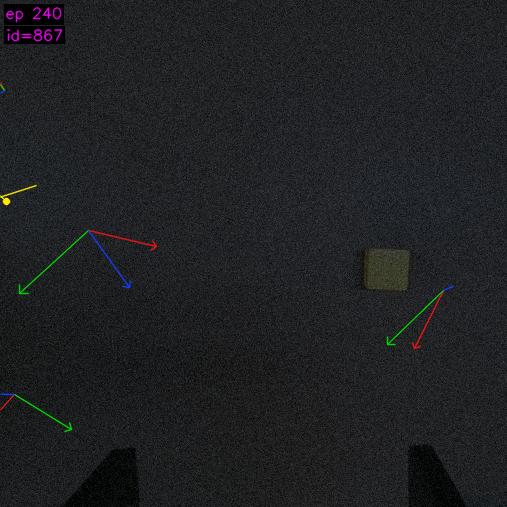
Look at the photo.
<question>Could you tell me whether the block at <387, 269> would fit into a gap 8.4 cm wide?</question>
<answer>Yes</answer>
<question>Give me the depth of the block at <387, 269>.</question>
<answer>Roughly 56.1 cm</answer>
